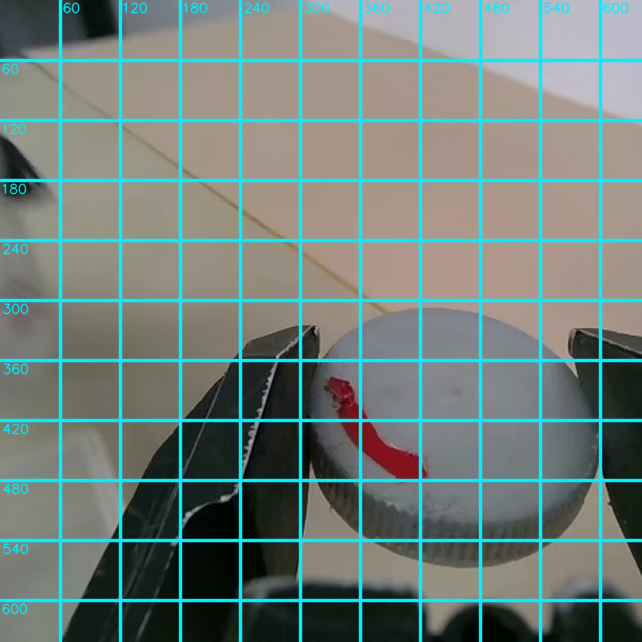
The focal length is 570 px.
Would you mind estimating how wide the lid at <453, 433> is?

44 millimeters.

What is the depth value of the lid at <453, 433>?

83 millimeters.

